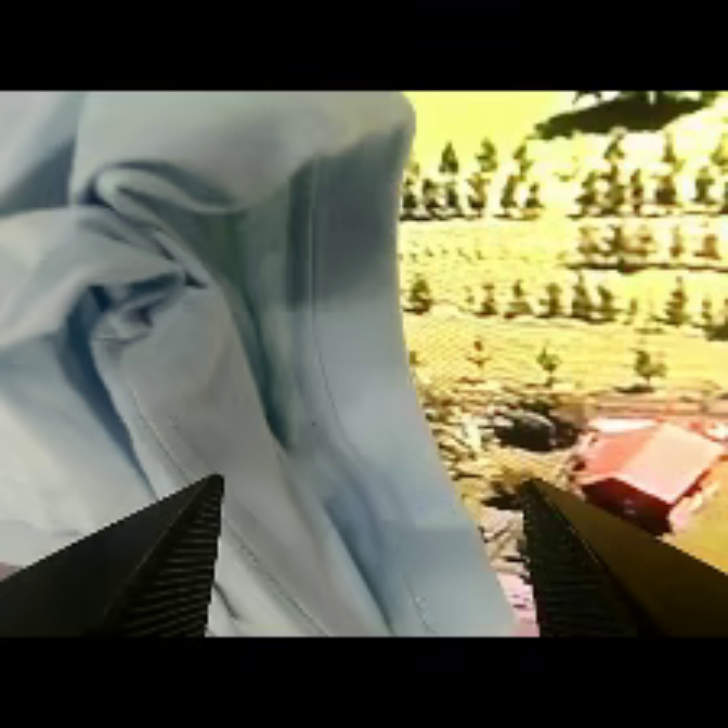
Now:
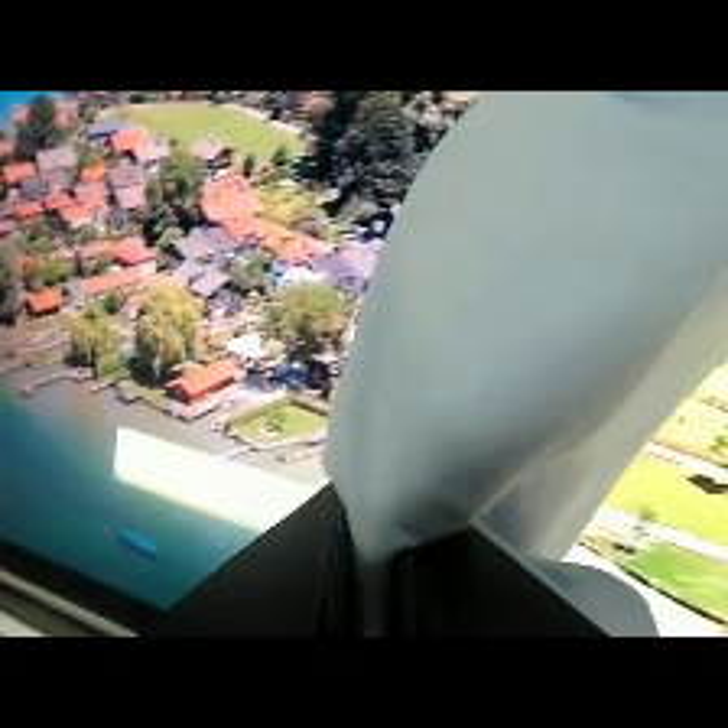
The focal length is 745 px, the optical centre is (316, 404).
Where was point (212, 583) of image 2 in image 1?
on the gripper
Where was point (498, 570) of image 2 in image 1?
on the gripper
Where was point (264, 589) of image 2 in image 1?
on the gripper
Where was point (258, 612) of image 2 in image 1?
on the gripper
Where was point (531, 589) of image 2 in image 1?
on the gripper
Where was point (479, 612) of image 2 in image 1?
on the gripper
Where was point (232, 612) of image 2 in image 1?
on the gripper
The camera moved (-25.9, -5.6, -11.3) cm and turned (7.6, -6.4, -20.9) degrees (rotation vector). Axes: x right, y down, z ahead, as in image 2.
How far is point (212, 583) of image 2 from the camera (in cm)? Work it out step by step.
In image 1: it moves with the camera, so can't triangulate
Estimated depth ≈ 11.6 cm
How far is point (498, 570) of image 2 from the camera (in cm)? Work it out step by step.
In image 1: it moves with the camera, so can't triangulate
Estimated depth ≈ 12.2 cm
